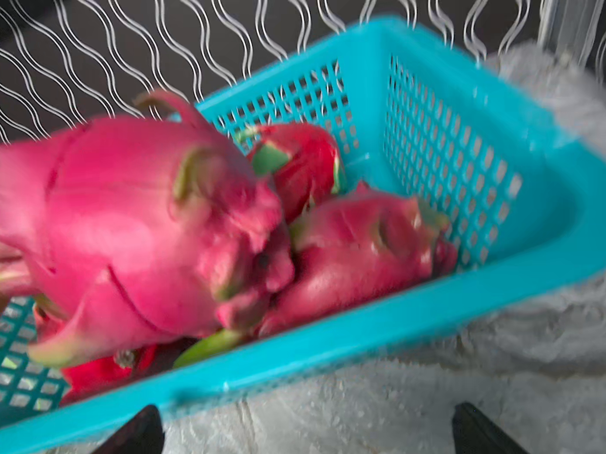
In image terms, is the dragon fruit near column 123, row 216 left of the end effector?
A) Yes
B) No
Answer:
A
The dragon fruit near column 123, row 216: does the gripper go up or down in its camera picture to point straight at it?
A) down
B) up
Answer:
B
